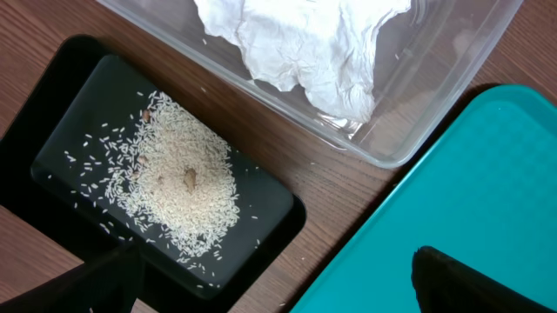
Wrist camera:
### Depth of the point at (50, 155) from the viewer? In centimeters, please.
29.7 cm

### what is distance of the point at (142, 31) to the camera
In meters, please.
0.279 m

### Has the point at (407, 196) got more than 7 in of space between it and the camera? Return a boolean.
True

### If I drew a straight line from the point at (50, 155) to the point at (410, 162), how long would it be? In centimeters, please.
38.2 cm

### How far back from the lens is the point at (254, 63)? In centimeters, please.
26.6 cm

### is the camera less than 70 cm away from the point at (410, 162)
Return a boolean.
True

